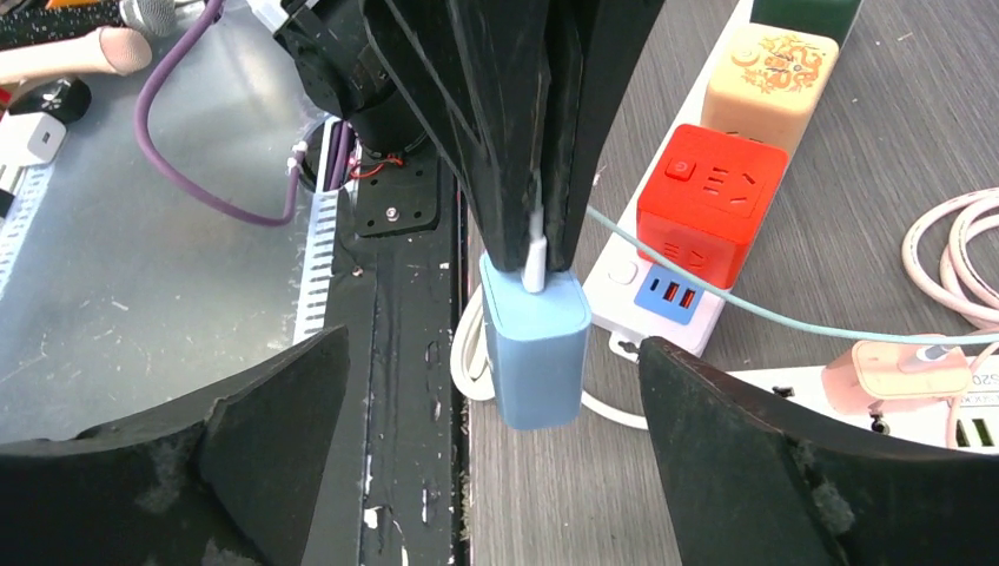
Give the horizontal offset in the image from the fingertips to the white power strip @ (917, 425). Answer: Right 20.5 centimetres
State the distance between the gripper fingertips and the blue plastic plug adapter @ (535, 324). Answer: Approximately 2.3 centimetres
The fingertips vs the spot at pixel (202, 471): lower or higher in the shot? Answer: Higher
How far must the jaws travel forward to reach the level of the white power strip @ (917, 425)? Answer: Approximately 2.2 centimetres
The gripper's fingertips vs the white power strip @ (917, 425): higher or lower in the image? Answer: Higher
